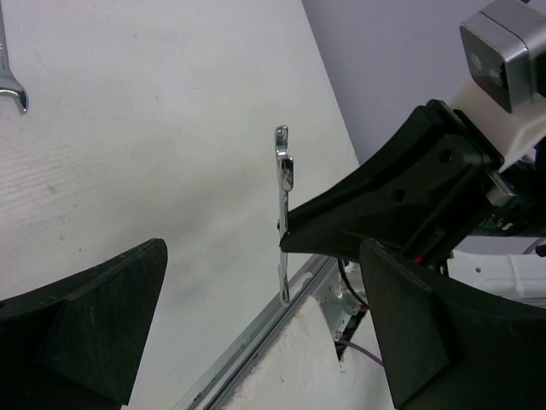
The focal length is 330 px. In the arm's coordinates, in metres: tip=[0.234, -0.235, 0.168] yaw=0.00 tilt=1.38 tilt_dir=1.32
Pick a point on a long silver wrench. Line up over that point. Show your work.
Long silver wrench: at (285, 161)
Spot straight below the gripper: (89, 285)
Gap right in the image ≈ 0.011 m
Gap up in the image ≈ 0.046 m
Image right, in the arm's axes = (cos(yaw), sin(yaw)) = (cos(0.00), sin(0.00)) = (1.000, 0.000)
Image up, in the arm's axes = (-sin(yaw), cos(yaw)) = (0.000, 1.000)
Move = gap right × image right + gap up × image up = 0.011 × (1.000, 0.000) + 0.046 × (0.000, 1.000) = (0.011, 0.046) m
New position = tip + move = (0.234, -0.235) + (0.011, 0.046) = (0.245, -0.189) m
Length of the move = √(0.011² + 0.046²) = 0.047 m
Lined up before moving (within 0.02 m)? 0.047 ≥ 0.02, so no
